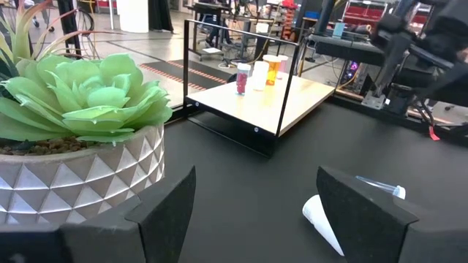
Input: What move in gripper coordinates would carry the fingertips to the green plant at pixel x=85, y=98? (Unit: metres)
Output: Left 0.096 metres / up 0.028 metres / forward 0.035 metres.
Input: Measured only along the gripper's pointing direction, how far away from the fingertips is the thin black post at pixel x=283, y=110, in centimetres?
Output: 25.7 centimetres.
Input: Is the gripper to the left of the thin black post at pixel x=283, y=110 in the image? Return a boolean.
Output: True
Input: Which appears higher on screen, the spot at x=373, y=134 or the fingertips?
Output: The spot at x=373, y=134.
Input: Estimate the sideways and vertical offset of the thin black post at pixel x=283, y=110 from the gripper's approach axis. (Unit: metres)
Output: Right 0.061 metres / down 0.035 metres.
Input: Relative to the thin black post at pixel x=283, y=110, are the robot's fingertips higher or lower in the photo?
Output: Lower.
